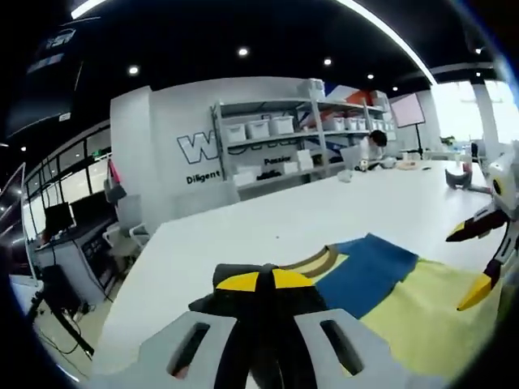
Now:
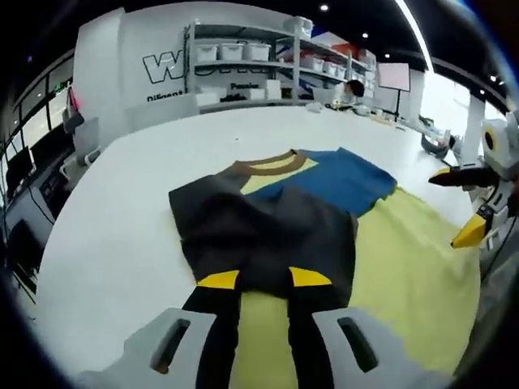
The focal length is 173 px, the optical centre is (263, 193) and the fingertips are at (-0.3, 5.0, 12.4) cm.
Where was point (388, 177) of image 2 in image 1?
[409, 256]
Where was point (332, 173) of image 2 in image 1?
[361, 263]
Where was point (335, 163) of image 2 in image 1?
[363, 252]
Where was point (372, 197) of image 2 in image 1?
[393, 281]
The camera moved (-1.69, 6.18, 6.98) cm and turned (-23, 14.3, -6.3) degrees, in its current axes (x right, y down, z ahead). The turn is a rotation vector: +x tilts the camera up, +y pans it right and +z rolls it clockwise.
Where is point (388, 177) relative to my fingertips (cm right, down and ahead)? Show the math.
In image 1: (409, 256)
Lens distortion: too large to triangulate
Estimated depth: about 23.8 cm
Right of the camera: about 21.4 cm
Down from the camera: about -2.8 cm
From the fingertips = (right, down, depth) - fingertips = (21.4, -2.8, 23.8) - (-0.3, 5.0, 12.4) = (21.7, -7.8, 11.4) cm
Is that point where the fingertips would close? no
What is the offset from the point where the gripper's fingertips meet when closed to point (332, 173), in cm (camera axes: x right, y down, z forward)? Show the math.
In image 1: (361, 263)
Lens distortion: too large to triangulate
Estimated depth: about 26.7 cm
Right of the camera: about 11.5 cm
Down from the camera: about -3.5 cm
From the fingertips = (right, down, depth) - fingertips = (11.5, -3.5, 26.7) - (-0.3, 5.0, 12.4) = (11.8, -8.5, 14.3) cm
Is that point where the fingertips would close? no
